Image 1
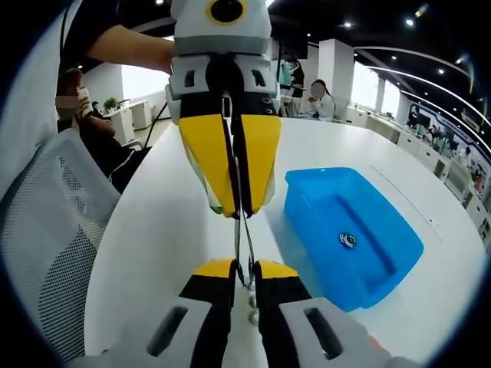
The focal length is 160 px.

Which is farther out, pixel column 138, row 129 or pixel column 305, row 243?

pixel column 138, row 129

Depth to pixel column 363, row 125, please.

2.246m

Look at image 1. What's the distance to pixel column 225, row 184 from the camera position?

0.077m

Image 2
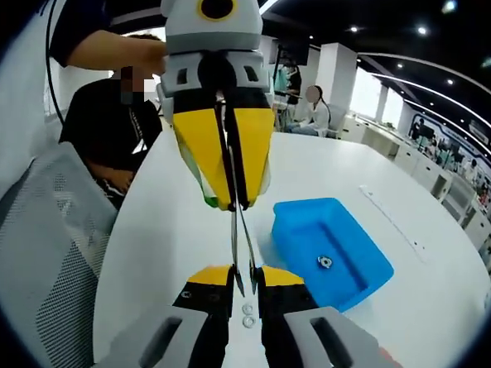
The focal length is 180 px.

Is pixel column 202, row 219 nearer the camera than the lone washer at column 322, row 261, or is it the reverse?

the lone washer at column 322, row 261

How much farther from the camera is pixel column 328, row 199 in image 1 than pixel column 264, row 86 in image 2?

0.125m

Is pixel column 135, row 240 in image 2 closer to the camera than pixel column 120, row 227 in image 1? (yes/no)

no

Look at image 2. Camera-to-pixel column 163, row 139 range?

0.559m

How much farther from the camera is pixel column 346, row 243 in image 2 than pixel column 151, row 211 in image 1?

0.037m

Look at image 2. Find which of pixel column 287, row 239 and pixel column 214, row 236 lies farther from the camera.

pixel column 214, row 236

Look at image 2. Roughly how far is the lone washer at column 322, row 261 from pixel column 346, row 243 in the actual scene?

0.059m

